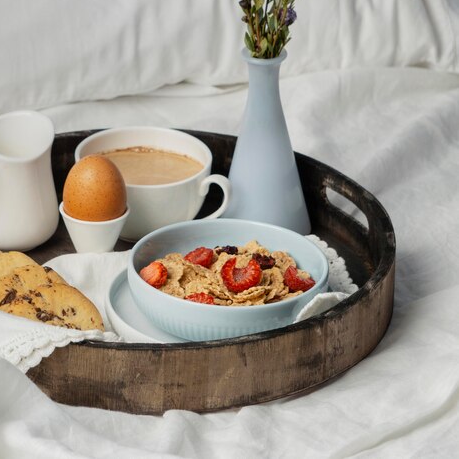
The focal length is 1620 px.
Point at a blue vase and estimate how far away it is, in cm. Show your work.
Location: (266, 156)
Endpoints: (246, 48), (272, 222)
Size in the image = √((272 − 246)² + (222 − 48)²) = 176 px
Actual size ≈ 13.4 cm
Distance = focal length × actual size / size in the image = 1620 × 13.4 / 176 = 123.3 cm
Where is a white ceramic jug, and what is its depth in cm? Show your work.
Location: (9, 183)
Endpoints: (3, 249), (16, 111)
Size in the image = √((16 − 3)² + (249 − 111)²) = 139 px
Actual size ≈ 10.4 cm
Distance = focal length × actual size / size in the image = 1620 × 10.4 / 139 = 121.2 cm
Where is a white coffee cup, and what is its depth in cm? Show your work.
Location: (166, 194)
Endpoints: (92, 134), (218, 216)
Size in the image = √((218 − 92)² + (216 − 134)²) = 150 px
Actual size ≈ 11.5 cm
Distance = focal length × actual size / size in the image = 1620 × 11.5 / 150 = 124.2 cm
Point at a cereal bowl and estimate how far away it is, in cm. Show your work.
Location: (219, 314)
Endpoints: (129, 284), (327, 272)
Size in the image = √((327 − 129)² + (284 − 272)²) = 198 px
Actual size ≈ 13.5 cm
Distance = focal length × actual size / size in the image = 1620 × 13.5 / 198 = 110.5 cm
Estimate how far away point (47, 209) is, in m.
1.232
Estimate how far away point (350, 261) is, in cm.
123.5
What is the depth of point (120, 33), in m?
1.510
